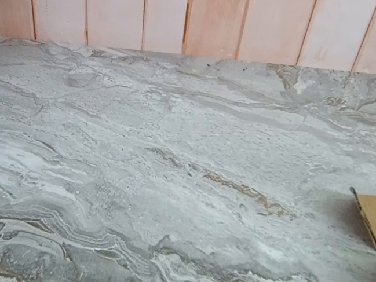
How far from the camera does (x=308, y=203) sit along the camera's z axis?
30.9 cm

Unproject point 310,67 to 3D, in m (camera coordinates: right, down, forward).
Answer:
(0.138, -0.080, 0.489)

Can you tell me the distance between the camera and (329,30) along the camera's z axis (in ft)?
1.567

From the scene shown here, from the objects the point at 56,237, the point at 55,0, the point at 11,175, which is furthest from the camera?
the point at 55,0

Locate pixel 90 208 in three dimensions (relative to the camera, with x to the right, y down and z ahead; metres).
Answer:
(-0.071, 0.045, 0.270)

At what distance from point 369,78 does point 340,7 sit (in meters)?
0.083

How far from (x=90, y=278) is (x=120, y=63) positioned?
26.6 centimetres

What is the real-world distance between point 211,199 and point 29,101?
19.7cm

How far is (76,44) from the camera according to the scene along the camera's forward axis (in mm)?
465

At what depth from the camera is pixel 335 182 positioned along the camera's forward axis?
33.3cm

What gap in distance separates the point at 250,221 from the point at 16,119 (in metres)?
0.218

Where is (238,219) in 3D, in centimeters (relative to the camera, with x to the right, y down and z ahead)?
(3.3, 5.2, 28.5)

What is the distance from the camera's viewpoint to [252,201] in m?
0.302

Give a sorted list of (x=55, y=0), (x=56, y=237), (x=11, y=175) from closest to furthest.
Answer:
(x=56, y=237), (x=11, y=175), (x=55, y=0)

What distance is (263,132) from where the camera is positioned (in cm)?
37.2

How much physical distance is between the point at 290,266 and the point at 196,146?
0.396 feet

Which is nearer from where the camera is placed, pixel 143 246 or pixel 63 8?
pixel 143 246

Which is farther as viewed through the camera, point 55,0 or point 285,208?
point 55,0

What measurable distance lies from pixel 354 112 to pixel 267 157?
0.131 m

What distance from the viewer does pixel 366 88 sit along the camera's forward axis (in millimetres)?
464

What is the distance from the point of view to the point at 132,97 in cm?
38.9

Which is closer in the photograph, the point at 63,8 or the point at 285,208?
the point at 285,208

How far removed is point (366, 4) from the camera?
0.464 meters
